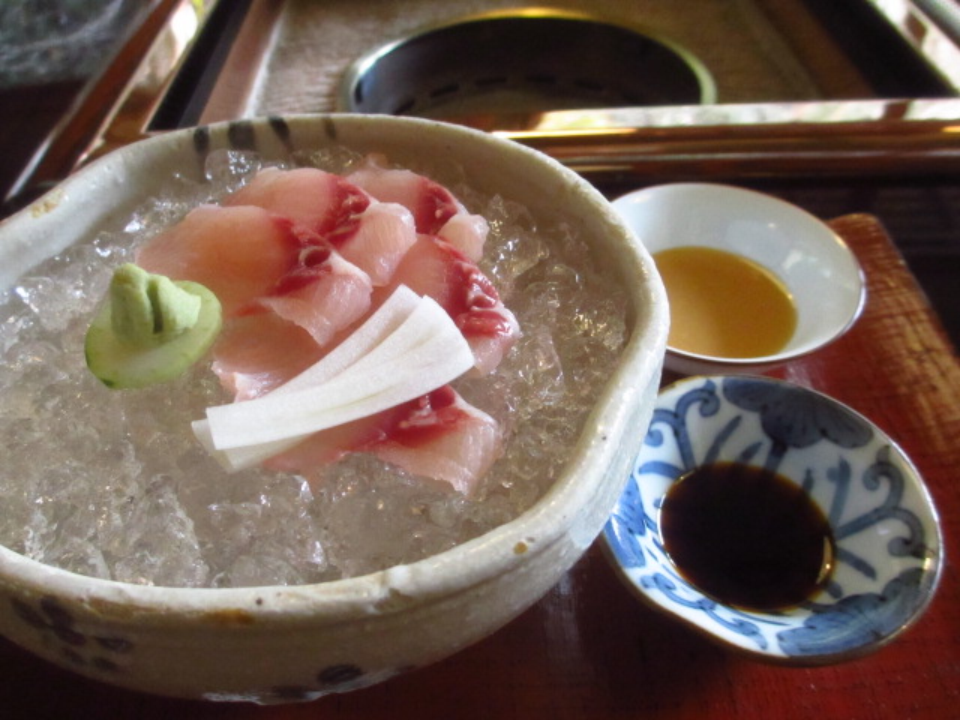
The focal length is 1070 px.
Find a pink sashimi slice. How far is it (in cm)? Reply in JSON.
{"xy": [408, 443], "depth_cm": 23.7}
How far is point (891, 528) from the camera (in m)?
0.295
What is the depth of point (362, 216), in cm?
27.0
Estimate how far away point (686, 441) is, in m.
0.332
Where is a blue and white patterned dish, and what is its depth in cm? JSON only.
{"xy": [831, 480], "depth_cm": 31.8}
